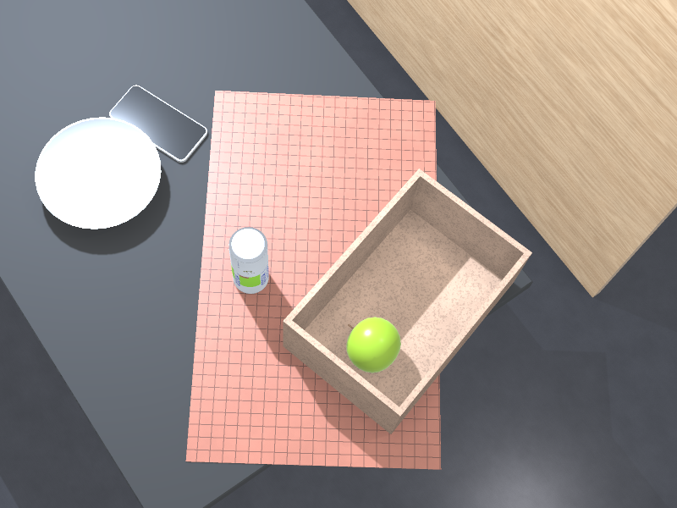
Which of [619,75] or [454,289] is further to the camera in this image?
[619,75]

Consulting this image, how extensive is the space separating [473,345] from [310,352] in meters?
0.819

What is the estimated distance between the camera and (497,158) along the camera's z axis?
2.181 meters

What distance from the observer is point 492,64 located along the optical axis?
1.972m

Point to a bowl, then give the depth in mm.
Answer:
(97, 173), 1513 mm

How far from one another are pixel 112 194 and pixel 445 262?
0.515 meters

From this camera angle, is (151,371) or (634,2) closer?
(151,371)

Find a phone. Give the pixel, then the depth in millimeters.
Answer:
(160, 123), 1546 millimeters

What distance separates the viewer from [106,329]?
4.681 feet

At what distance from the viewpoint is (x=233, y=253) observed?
133.7 cm

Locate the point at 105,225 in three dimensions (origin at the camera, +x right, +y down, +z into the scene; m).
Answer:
(-0.344, -0.042, 1.453)

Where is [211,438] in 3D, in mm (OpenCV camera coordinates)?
(-176, 258, 1376)

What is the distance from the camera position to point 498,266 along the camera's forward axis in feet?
4.783

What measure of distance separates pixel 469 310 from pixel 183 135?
518 mm

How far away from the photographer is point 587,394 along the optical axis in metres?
2.072

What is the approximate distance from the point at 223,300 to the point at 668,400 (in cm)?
109.2

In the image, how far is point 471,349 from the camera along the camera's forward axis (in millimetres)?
2095

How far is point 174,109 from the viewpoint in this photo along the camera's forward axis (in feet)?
5.105
